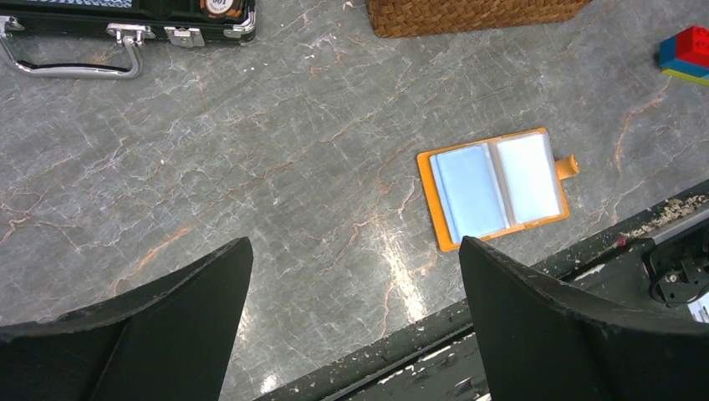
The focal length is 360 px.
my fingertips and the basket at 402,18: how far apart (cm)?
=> 28 centimeters
